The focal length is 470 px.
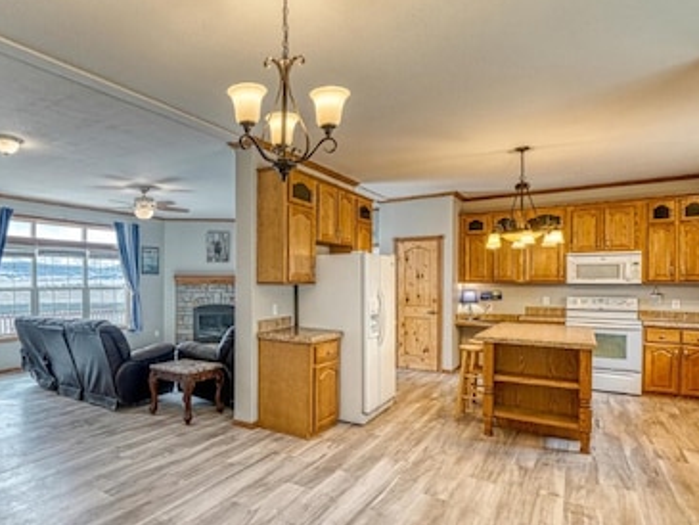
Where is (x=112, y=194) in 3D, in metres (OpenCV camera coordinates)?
(-3.59, -1.03, 6.53)

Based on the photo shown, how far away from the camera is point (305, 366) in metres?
4.27

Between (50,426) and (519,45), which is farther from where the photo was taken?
(50,426)

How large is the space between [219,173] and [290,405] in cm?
290

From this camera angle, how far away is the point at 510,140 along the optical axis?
15.7 ft

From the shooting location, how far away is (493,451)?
4.27 meters

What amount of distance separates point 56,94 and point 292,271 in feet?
8.08

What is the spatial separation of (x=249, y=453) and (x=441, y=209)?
4.81 meters

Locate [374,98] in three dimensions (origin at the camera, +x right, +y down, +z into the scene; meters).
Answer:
(0.14, -1.18, 3.50)

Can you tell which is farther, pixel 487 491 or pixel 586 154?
pixel 586 154

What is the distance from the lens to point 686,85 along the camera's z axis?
365 centimetres

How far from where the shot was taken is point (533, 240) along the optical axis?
18.2ft

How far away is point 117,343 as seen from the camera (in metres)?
4.72

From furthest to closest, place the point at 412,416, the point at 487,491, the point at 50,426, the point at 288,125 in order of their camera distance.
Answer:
the point at 412,416 > the point at 50,426 > the point at 487,491 > the point at 288,125

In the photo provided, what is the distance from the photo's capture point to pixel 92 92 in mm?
2986

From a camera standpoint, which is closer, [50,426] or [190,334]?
[50,426]

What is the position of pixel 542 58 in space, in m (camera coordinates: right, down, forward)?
(1.08, -1.20, 3.05)

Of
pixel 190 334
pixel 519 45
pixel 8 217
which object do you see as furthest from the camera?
pixel 190 334

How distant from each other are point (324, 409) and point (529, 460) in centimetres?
170

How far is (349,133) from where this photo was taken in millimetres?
4257

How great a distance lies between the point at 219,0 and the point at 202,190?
15.5 feet

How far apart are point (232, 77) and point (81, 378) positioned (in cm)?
401

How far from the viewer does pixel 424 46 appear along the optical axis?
277 centimetres
